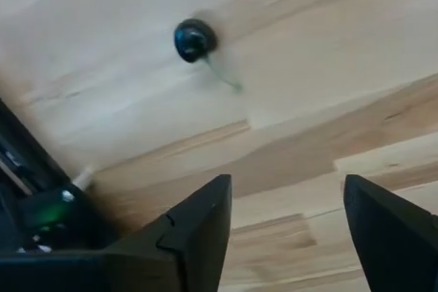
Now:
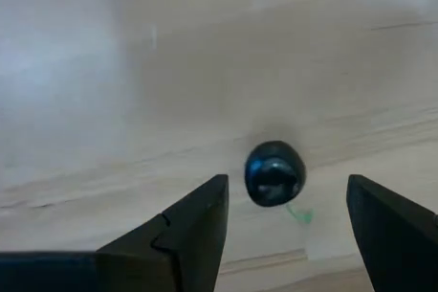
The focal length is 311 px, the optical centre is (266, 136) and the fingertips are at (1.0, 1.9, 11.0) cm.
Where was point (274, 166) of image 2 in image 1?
[193, 34]
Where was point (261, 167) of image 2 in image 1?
[184, 34]
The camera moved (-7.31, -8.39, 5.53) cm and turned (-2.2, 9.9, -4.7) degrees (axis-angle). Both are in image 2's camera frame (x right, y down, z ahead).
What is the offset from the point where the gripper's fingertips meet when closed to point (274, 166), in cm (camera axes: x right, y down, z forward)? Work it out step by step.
Same point in image 1: (193, 34)
Lens distortion: small
Corrected for the turn = (193, 34) rotated by (2.2, -9.9, 4.7) degrees = (142, 6)
Parallax in y = 6 - 166 = -160 px
Pixels from centre = 6 - 136 = -130 px
Depth = (focal length * move down - pixels from centre * move ahead) / parallax = (311 * (-8.39) - (-130) * 5.53) / (-160) = (-2609.29 - (-718.9)) / (-160) = -1890.39 / (-160) = 11.8 cm
Right of the camera = (x - centre x) * depth / focal length = (274 - 266) * 11.8 / 311 = 0.3 cm
Down from the camera = (y - centre y) * depth / focal length = (166 - 136) * 11.8 / 311 = 1.1 cm
Offset = (right, down, depth) - fingertips = (0.3, 1.1, 11.8) - (1.0, 1.9, 11.0) = (-0.7, -0.8, 0.8) cm
Between the fingers? maybe
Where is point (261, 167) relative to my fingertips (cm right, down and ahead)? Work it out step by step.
Same point in image 1: (184, 34)
Lens distortion: small
Corrected for the turn = (184, 34) rotated by (2.2, -9.9, 4.7) degrees = (132, 5)
Parallax in y = 5 - 167 = -162 px
Pixels from centre = 5 - 136 = -131 px
Depth = (focal length * move down - pixels from centre * move ahead) / parallax = (311 * (-8.39) - (-131) * 5.53) / (-162) = (-2609.29 - (-724.43)) / (-162) = -1884.86 / (-162) = 11.6 cm
Right of the camera = (x - centre x) * depth / focal length = (261 - 266) * 11.6 / 311 = -0.2 cm
Down from the camera = (y - centre y) * depth / focal length = (167 - 136) * 11.6 / 311 = 1.2 cm
Offset = (right, down, depth) - fingertips = (-0.2, 1.2, 11.6) - (1.0, 1.9, 11.0) = (-1.2, -0.7, 0.6) cm
Between the fingers? maybe
